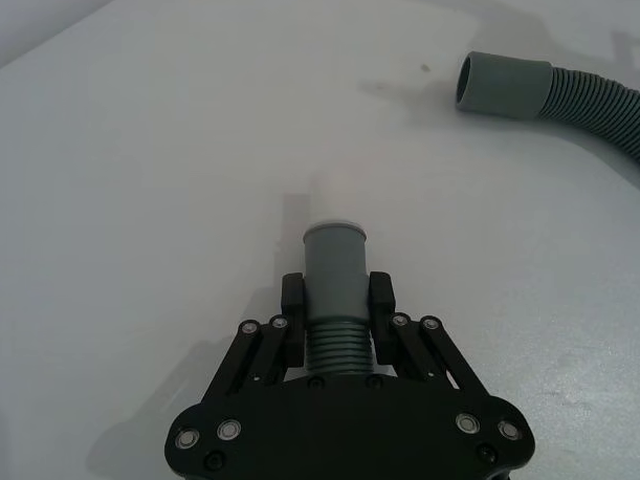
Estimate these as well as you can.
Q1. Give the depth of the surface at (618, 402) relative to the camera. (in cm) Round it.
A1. 17 cm

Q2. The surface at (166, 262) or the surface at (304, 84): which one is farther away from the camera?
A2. The surface at (304, 84)

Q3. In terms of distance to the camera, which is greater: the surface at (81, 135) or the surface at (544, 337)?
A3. The surface at (81, 135)

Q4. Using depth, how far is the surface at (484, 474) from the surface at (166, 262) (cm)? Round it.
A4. 16 cm

